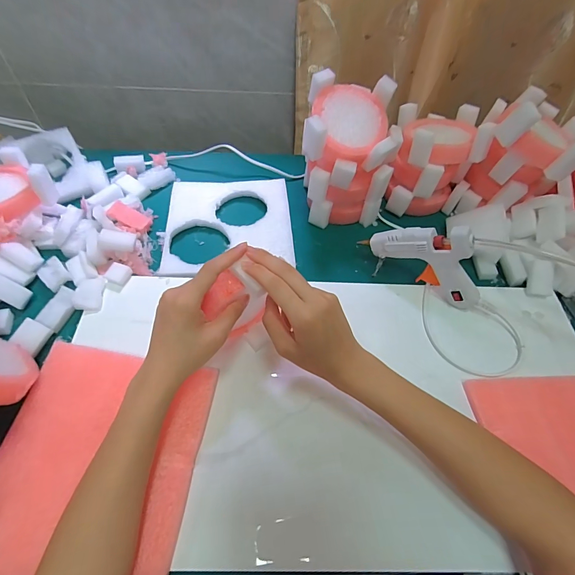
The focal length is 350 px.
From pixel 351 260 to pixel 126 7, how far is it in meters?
0.539

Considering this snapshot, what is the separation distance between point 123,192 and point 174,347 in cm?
35.0

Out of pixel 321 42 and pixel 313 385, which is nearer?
pixel 313 385

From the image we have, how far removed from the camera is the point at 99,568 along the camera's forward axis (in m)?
0.239

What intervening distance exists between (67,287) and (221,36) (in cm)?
48.8

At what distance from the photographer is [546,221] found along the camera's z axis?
0.465 meters

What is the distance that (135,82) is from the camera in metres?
0.649

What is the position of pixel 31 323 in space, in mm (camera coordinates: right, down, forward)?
(-283, 40, 386)

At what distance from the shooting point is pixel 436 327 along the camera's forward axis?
0.425 metres

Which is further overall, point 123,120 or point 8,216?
point 123,120

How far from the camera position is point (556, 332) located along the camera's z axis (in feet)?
1.387

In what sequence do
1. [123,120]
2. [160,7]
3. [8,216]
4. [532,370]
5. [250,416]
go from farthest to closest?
[123,120], [160,7], [8,216], [532,370], [250,416]

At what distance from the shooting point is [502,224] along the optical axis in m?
0.474

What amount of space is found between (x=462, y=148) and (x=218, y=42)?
0.444 m

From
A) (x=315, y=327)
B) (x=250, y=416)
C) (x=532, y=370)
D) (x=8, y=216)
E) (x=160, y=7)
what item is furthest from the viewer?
(x=160, y=7)

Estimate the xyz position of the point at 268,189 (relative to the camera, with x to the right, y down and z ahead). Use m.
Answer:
(-0.030, -0.149, 0.541)

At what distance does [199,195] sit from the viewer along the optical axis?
1.751 feet

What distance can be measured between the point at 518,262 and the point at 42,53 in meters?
0.834

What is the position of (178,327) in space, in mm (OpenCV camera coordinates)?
(-89, 33, 285)

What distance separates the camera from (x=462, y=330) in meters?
0.426

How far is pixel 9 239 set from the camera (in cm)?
43.9

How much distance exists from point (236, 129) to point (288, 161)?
186 mm

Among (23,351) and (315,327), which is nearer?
(315,327)
